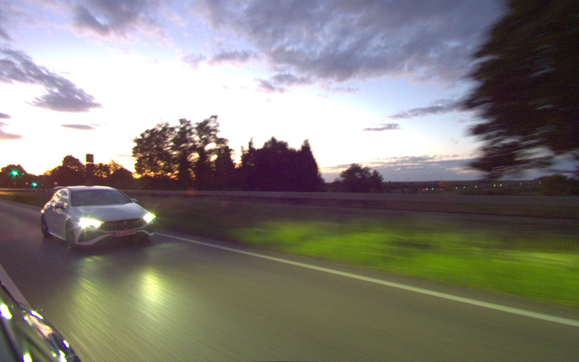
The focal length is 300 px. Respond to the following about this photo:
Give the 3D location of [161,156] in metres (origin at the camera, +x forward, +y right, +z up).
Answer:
(40.65, -16.70, 3.08)

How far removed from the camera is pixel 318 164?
3419 centimetres

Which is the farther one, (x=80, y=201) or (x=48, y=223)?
(x=80, y=201)

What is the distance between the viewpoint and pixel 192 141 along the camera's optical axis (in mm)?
35986

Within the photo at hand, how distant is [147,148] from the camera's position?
42.3 m

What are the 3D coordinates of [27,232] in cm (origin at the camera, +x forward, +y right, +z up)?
(987, -845, -166)

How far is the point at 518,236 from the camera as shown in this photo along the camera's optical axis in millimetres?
5460

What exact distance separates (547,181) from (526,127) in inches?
2985

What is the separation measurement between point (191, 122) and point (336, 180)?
2946cm

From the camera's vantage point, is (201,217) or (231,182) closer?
(201,217)

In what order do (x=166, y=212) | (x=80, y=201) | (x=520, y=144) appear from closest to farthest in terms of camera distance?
(x=80, y=201), (x=166, y=212), (x=520, y=144)

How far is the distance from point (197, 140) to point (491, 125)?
1127 inches

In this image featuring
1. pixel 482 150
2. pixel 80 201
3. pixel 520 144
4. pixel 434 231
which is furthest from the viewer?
pixel 482 150

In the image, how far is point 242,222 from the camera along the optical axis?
8.36 m

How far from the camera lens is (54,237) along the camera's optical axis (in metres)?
7.92

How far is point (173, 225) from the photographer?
9749 mm

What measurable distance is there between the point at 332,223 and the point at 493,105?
43.8 ft

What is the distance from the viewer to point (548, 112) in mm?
14688

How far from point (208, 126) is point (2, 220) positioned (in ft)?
88.5

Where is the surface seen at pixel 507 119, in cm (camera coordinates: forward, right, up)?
(1496, 1106, 294)

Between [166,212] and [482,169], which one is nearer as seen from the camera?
[166,212]

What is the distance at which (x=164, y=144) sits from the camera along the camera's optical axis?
4348cm

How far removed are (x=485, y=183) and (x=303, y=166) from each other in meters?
18.1
